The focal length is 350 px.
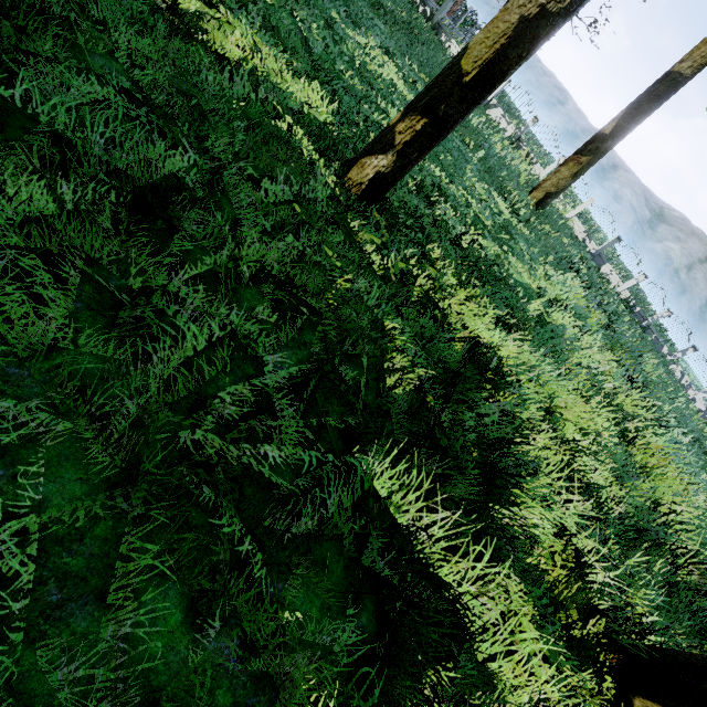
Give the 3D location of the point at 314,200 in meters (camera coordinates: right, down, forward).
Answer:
(-0.59, -2.30, 5.31)

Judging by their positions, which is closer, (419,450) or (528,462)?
(419,450)

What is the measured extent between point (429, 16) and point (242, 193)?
29.7m

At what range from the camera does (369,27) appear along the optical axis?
13023 millimetres

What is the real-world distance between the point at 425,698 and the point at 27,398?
378cm

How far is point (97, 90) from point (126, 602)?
14.8ft

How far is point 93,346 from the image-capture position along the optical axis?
8.31ft

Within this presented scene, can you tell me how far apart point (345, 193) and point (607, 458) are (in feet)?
24.5

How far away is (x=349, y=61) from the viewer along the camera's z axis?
948 cm

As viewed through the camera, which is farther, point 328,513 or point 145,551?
point 328,513

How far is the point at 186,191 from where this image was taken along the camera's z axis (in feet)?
11.8

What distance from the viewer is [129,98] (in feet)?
12.5

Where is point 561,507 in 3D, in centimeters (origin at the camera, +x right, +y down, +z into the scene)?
(340, 252, 577)

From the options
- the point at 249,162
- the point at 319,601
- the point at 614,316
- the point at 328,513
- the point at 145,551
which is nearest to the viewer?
the point at 145,551

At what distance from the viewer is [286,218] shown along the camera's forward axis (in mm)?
4523

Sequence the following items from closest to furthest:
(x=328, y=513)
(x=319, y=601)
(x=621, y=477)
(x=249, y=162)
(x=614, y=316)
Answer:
(x=319, y=601)
(x=328, y=513)
(x=249, y=162)
(x=621, y=477)
(x=614, y=316)

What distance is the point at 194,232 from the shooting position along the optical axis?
3420 mm

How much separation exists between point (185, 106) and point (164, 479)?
14.1ft

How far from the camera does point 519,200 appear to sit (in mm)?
16500

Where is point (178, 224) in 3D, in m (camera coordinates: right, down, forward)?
(-1.73, -1.27, 3.49)

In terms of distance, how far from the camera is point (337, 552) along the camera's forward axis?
9.95 feet

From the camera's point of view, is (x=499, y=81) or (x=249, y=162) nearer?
(x=249, y=162)

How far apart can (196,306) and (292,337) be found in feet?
3.32
